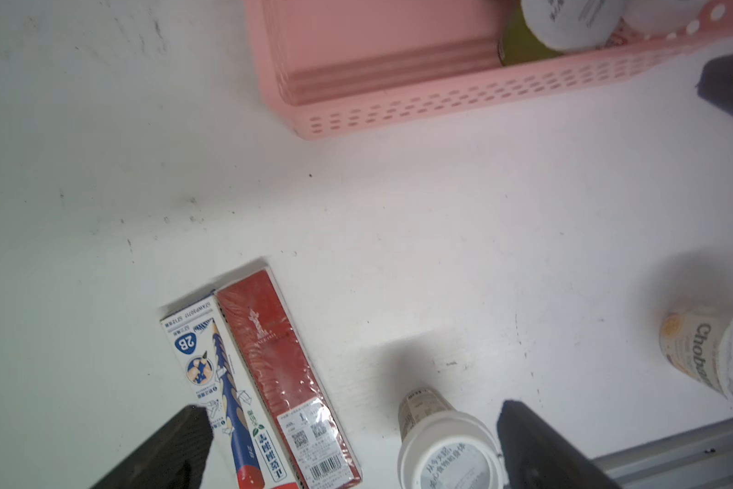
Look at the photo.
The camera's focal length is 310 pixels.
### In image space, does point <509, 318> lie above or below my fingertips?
above

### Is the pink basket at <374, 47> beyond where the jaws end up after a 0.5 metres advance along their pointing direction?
no

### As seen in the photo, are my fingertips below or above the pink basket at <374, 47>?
below

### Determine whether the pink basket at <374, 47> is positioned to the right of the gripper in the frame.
yes

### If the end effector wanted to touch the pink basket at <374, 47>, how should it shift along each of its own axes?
right: 0.017 metres / up: 0.109 metres / forward: 0.254 metres

